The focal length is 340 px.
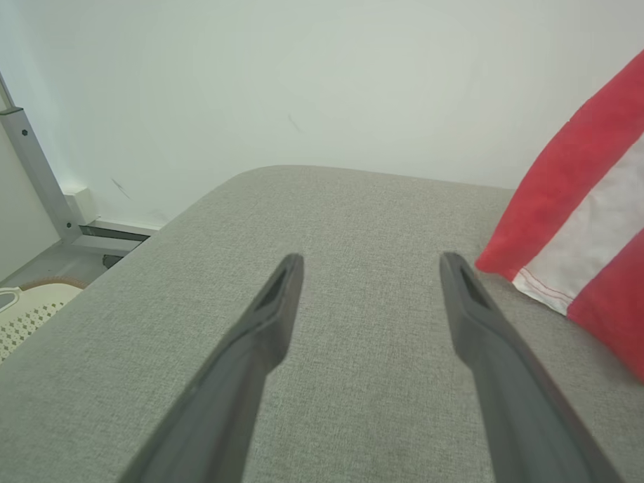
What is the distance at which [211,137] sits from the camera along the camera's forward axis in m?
0.761

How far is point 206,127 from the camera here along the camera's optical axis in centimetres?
75.2

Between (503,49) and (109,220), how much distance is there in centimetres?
101.2

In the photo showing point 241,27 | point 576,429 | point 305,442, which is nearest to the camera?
point 576,429

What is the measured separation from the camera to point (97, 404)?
220 millimetres

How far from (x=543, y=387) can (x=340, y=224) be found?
0.316 meters

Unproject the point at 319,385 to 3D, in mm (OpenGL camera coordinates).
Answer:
(-2, -95, -222)

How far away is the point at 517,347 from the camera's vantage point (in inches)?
2.67

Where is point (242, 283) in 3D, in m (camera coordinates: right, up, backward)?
(-0.068, -0.036, -0.302)

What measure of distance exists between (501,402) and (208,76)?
2.519 ft

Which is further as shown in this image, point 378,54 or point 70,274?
point 70,274

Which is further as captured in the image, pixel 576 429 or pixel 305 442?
pixel 305 442

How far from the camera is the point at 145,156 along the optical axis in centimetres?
84.0

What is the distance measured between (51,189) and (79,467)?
3.117 feet

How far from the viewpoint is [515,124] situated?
0.560 meters

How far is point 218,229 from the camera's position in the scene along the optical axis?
15.27 inches

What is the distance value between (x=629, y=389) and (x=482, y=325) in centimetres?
21.7

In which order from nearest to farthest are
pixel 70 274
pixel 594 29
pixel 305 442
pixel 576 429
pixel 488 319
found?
pixel 576 429, pixel 488 319, pixel 305 442, pixel 594 29, pixel 70 274

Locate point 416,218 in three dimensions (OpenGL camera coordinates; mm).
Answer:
(105, 26, -373)

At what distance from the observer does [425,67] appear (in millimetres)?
565

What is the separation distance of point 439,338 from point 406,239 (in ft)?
0.409

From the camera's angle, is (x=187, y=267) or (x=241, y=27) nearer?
(x=187, y=267)

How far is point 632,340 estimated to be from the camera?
19.8 cm
